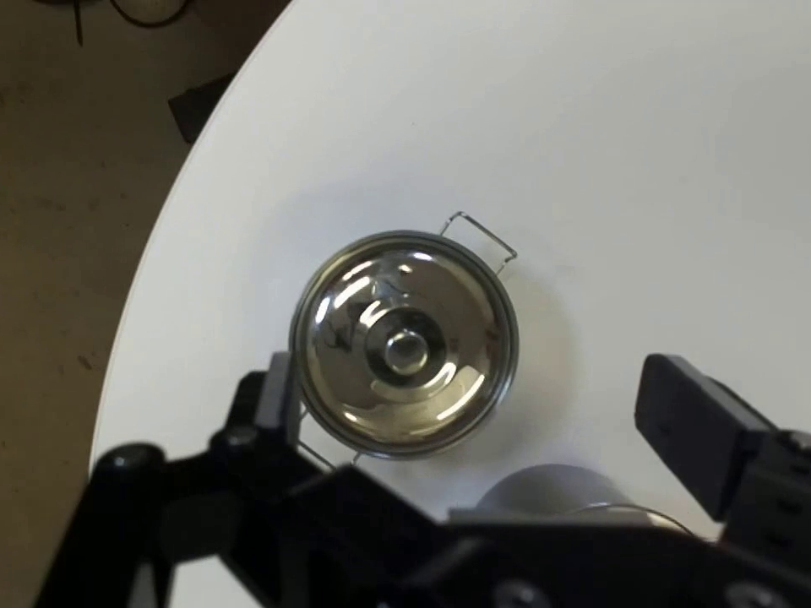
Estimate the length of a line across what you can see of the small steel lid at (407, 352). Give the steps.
Real size ~ 9.9 cm
Endpoints: (380, 234), (431, 453)
Size in the image = sqrt((431 - 380)**2 + (453 - 234)**2) = 225 px
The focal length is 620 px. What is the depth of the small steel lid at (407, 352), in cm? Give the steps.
Distance = focal length * real size / size in the image = 620 * 9.9 / 225 = 27.3 cm
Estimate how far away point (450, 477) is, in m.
0.32
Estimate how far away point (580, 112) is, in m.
0.31
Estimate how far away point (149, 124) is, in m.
1.03
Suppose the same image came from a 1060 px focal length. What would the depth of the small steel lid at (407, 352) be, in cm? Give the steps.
Distance = focal length * real size / size in the image = 1060 * 9.9 / 225 = 46.6 cm
